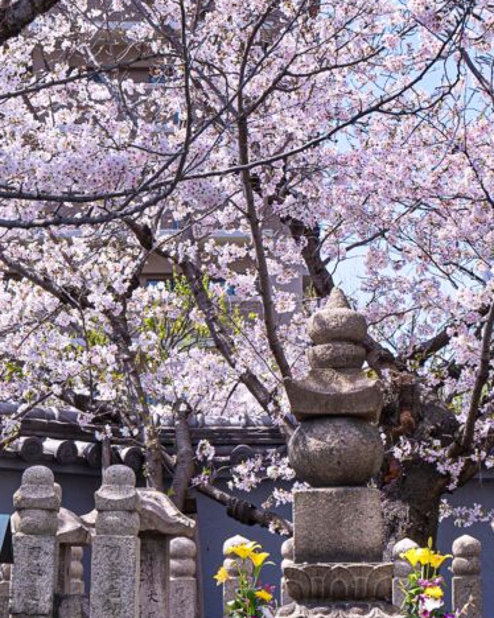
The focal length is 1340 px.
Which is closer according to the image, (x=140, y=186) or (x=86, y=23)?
(x=140, y=186)

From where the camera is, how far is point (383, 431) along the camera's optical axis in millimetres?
11492

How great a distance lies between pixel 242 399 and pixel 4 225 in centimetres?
1022

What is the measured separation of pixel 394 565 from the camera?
9.08 m

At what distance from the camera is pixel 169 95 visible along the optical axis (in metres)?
12.8

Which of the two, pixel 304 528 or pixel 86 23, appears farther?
pixel 86 23

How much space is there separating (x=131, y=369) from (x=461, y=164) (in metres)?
3.49

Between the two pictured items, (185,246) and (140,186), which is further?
(185,246)

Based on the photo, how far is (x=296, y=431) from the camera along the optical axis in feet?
30.2

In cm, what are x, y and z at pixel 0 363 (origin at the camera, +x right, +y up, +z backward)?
(-271, -61, -1502)

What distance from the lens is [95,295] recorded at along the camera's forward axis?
11.6 meters

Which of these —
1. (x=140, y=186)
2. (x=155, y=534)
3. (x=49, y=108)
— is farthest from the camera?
(x=49, y=108)

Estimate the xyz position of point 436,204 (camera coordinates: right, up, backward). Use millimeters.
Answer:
(1685, 933, -11902)

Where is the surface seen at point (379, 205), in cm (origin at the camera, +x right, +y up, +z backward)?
(119, 93, -1200)

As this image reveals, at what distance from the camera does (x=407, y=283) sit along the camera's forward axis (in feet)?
42.3

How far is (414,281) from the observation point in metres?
12.7

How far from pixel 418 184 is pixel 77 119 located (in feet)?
12.3

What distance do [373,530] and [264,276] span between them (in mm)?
2139

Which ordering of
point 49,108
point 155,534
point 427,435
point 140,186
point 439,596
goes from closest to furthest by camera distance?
point 140,186 < point 439,596 < point 155,534 < point 427,435 < point 49,108

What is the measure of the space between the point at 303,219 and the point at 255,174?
67cm

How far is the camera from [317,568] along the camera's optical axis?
8.68 metres

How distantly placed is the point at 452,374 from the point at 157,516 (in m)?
4.36

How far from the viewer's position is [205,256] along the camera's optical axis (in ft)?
46.8
